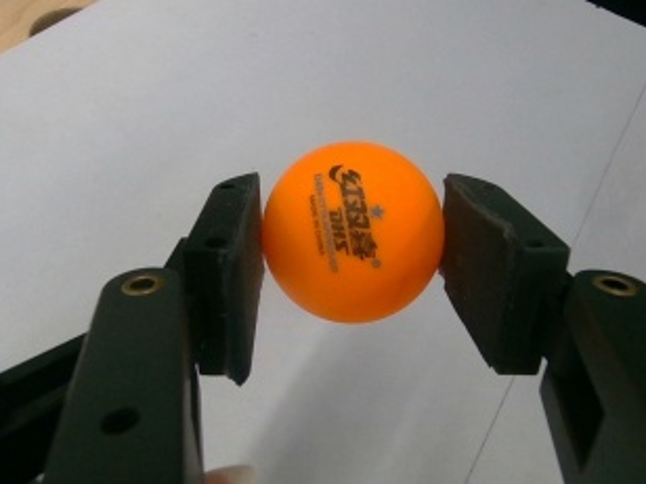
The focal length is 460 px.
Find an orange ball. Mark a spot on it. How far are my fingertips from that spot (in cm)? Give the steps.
Where the fingertips would meet: pixel (342, 231), depth: about 10.8 cm
Orange ball: pixel (351, 227), depth: about 9.1 cm
Ahead = object depth - fingertip depth = 9.1 - 10.8 = -1.7 cm
Right of the fingertips: about 0.1 cm
Down from the fingertips: about 0.0 cm
Total distance = sqrt(ahead^2 + right^2 + down^2) = sqrt((-1.7)^2 + 0.1^2 + 0.0^2) = 1.7 cm
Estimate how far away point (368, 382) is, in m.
0.18
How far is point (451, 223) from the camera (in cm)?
10.4
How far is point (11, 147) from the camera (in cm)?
21.3
